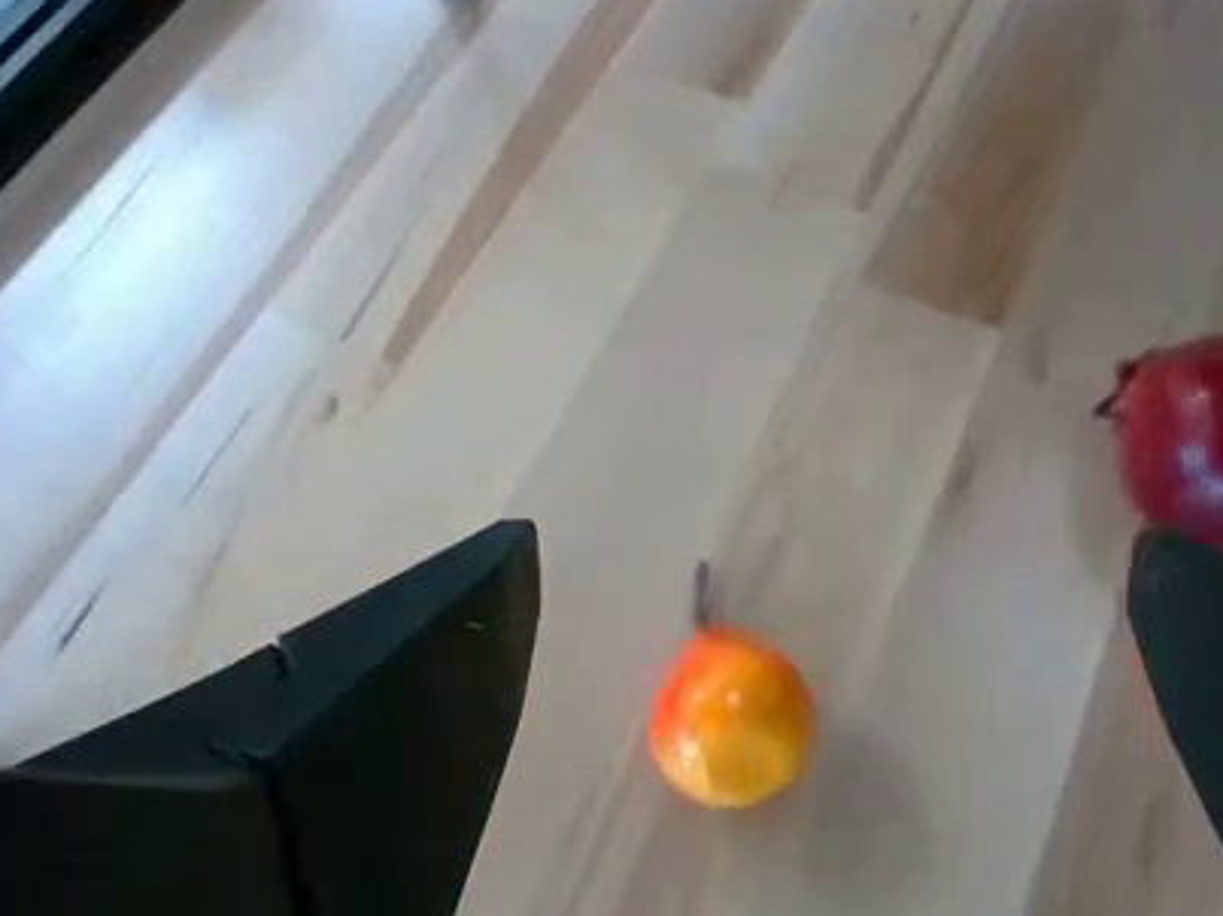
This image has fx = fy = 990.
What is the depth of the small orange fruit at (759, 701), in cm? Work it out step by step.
Real size ≈ 3.0 cm
Edge pixels: (665, 671), (816, 719)
Size in pixels = √((816 − 665)² + (719 − 671)²) = 158 px
Distance = focal length × real size / size in pixels = 990 × 3.0 / 158 = 18.8 cm
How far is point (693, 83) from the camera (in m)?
0.28
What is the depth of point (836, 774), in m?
0.20
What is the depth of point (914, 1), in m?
0.29
